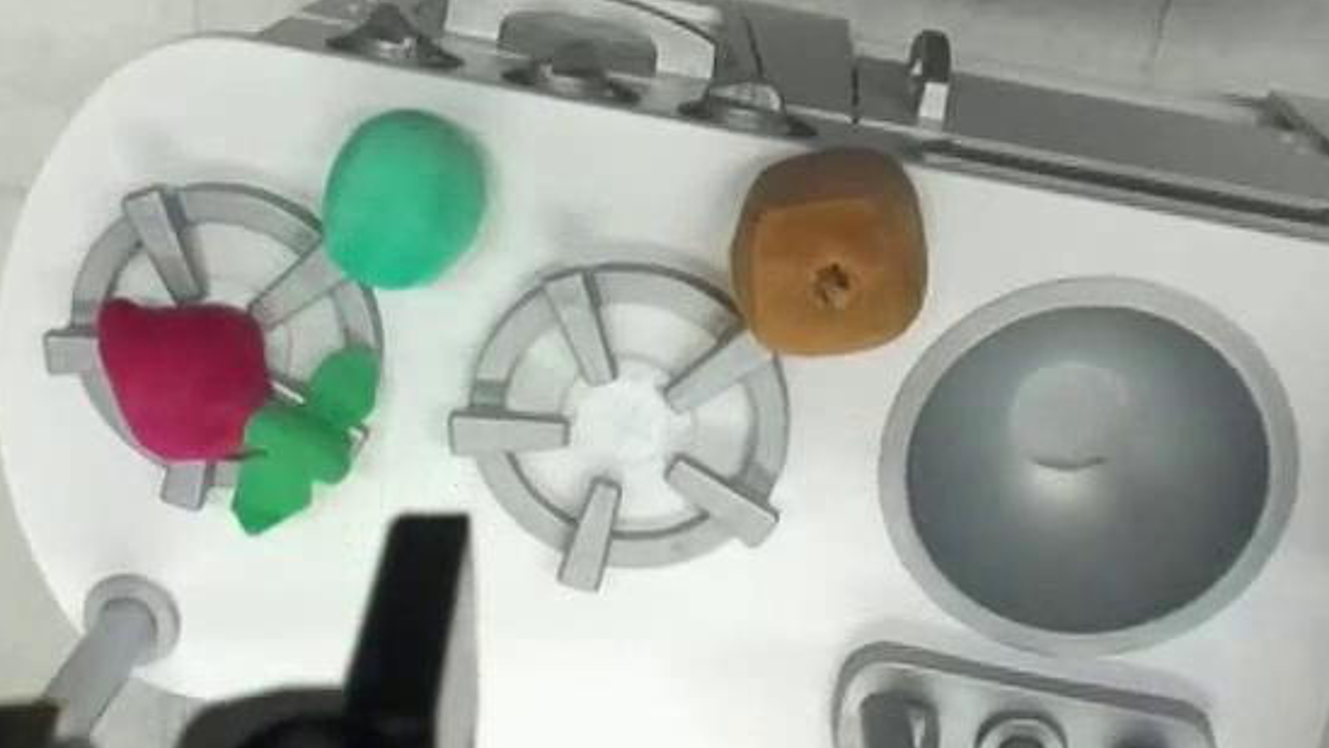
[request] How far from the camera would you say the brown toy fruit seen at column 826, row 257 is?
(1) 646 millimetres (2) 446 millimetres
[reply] (1)
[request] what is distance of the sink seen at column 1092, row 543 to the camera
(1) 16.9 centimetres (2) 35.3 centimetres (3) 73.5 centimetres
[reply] (3)
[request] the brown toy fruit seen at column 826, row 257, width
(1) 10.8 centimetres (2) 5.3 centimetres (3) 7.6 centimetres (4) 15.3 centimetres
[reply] (3)
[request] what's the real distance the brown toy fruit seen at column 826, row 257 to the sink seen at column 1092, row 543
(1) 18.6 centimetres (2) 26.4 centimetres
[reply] (1)
